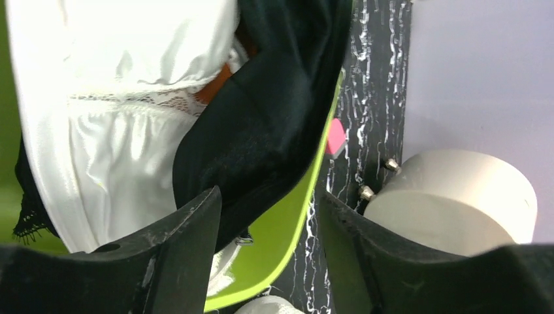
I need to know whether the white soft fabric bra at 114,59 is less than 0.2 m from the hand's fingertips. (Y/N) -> Y
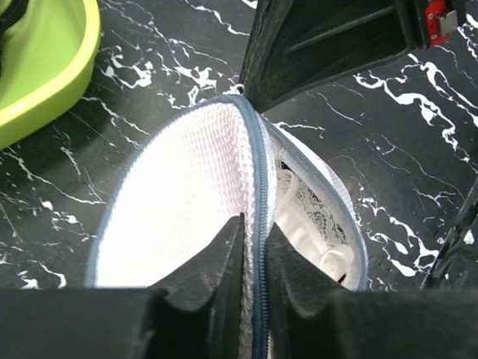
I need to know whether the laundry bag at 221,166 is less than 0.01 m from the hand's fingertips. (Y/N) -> N
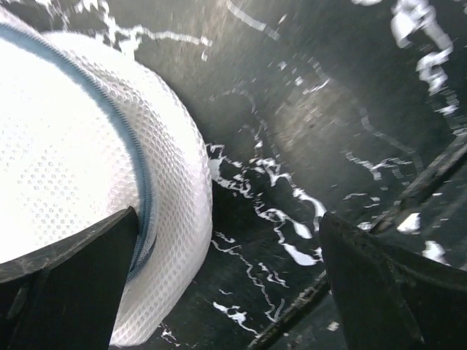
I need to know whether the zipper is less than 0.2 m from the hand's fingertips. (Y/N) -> Y
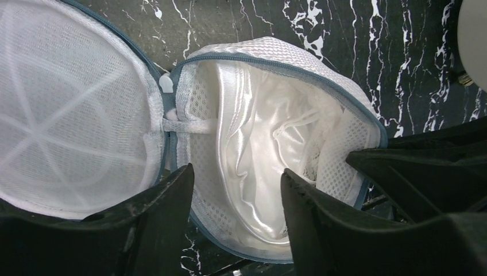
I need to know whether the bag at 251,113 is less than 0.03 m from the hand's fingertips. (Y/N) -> N
